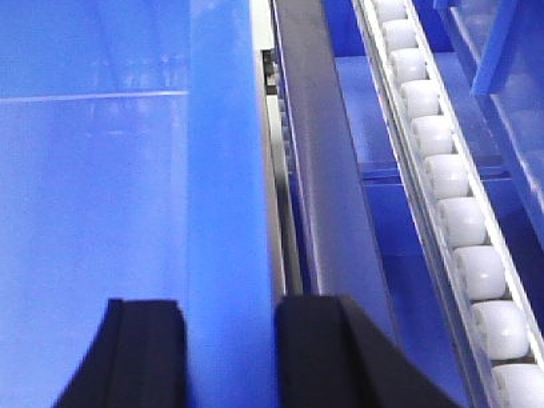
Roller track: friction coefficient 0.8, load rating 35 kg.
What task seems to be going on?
The gripper seems to be reaching toward or holding a blue object beside a roller rack.
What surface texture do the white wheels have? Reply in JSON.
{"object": "white wheels", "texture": "smooth"}
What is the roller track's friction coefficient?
0.8
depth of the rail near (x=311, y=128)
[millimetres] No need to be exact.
approximately 346 mm
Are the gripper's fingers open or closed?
The two dark fingers are apart, with a gap between them.
